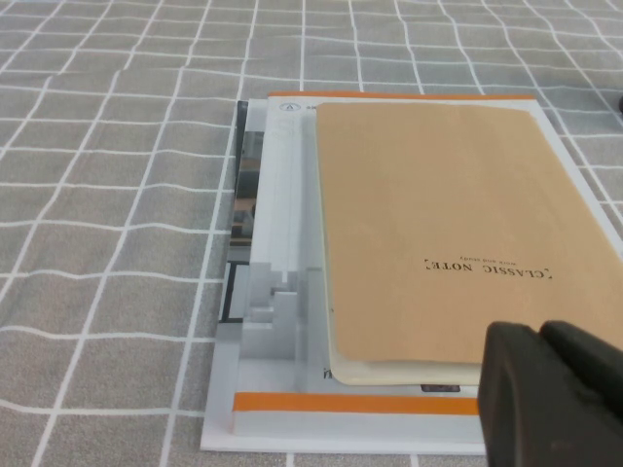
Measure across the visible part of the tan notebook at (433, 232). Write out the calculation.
Physical size ≈ 14.1 cm
Opposite edges: (325, 232), (602, 232)
Size in pixels = 602 − 325 = 277 px
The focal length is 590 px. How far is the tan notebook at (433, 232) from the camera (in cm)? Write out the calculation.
Depth = focal length × physical size / size in pixels = 590 × 14.1 / 277 = 30.0 cm
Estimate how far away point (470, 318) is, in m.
0.25
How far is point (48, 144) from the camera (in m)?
0.41
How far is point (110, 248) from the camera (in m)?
0.33
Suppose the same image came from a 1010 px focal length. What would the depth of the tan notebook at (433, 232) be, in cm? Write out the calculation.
Depth = focal length × physical size / size in pixels = 1010 × 14.1 / 277 = 51.4 cm
